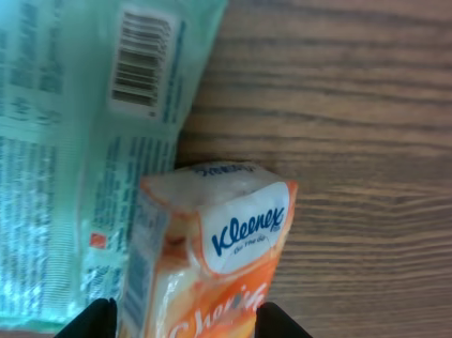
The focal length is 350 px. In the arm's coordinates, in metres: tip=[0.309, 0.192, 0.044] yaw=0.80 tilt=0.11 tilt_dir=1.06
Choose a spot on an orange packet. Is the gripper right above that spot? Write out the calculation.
Orange packet: at (214, 212)
Spot straight below the gripper: (186, 308)
Error right in the image: about 0.008 m
Error up in the image: about 0.027 m
Image right, in the arm's axes = (cos(yaw), sin(yaw)) = (cos(0.80), sin(0.80)) = (0.697, 0.717)
Image up, in the arm's axes = (-sin(yaw), cos(yaw)) = (-0.717, 0.697)
Move = error right * image right + error up * image up = 0.008 * (0.697, 0.717) + 0.027 * (-0.717, 0.697) = (-0.014, 0.025) m
Target = tip + move = (0.309, 0.192) + (-0.014, 0.025) = (0.295, 0.217) m
Length of the move = sqrt((-0.014)^2 + 0.025^2) = 0.029 m
Lined up (within 0.02 m)? 0.029 >= 0.02, so no
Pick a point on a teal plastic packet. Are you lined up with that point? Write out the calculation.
Teal plastic packet: at (64, 75)
Spot straight below the gripper: (186, 308)
Error right in the image: about -0.032 m
Error up in the image: about 0.061 m
Image right, in the arm's axes = (cos(yaw), sin(yaw)) = (cos(0.80), sin(0.80)) = (0.697, 0.717)
Image up, in the arm's axes = (-sin(yaw), cos(yaw)) = (-0.717, 0.697)
Move = error right * image right + error up * image up = -0.032 * (0.697, 0.717) + 0.061 * (-0.717, 0.697) = (-0.066, 0.020) m
Target = tip + move = (0.309, 0.192) + (-0.066, 0.020) = (0.243, 0.212) m
Length of the move = sqrt((-0.066)^2 + 0.020^2) = 0.069 m
Lined up (within 0.02 m)? 0.069 >= 0.02, so no
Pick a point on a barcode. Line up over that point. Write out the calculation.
Barcode: at (140, 65)
Spot straight below the gripper: (186, 308)
Error right in the image: about -0.010 m
Error up in the image: about 0.064 m
Image right, in the arm's axes = (cos(yaw), sin(yaw)) = (cos(0.80), sin(0.80)) = (0.697, 0.717)
Image up, in the arm's axes = (-sin(yaw), cos(yaw)) = (-0.717, 0.697)
Move = error right * image right + error up * image up = -0.010 * (0.697, 0.717) + 0.064 * (-0.717, 0.697) = (-0.053, 0.037) m
Target = tip + move = (0.309, 0.192) + (-0.053, 0.037) = (0.256, 0.229) m
Length of the move = sqrt((-0.053)^2 + 0.037^2) = 0.065 m
Lined up to begin with (within 0.02 m)? 0.065 >= 0.02, so no
